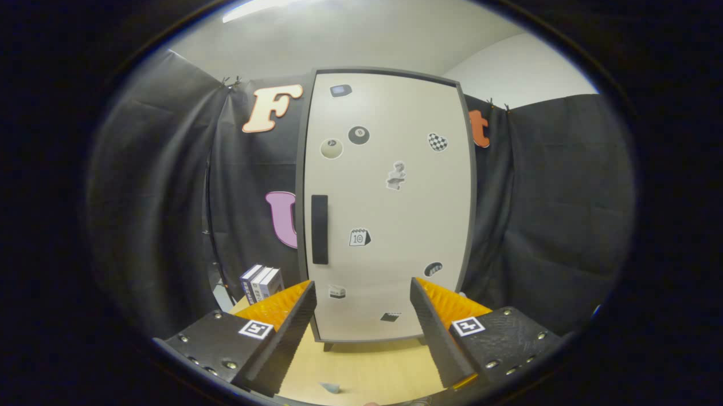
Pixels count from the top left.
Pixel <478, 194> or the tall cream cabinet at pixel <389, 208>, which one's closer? The tall cream cabinet at pixel <389, 208>
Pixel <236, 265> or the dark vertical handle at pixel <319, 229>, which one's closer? The dark vertical handle at pixel <319, 229>
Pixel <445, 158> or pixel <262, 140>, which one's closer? Pixel <445, 158>
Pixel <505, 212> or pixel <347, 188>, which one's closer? Pixel <347, 188>
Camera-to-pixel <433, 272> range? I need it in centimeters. Around 37.8 cm
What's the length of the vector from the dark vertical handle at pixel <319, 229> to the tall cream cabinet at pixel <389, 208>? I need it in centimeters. Around 14.4 cm
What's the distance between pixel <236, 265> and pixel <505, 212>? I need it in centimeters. Around 163.9 cm
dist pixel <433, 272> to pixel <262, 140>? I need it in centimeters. Around 91.0 cm
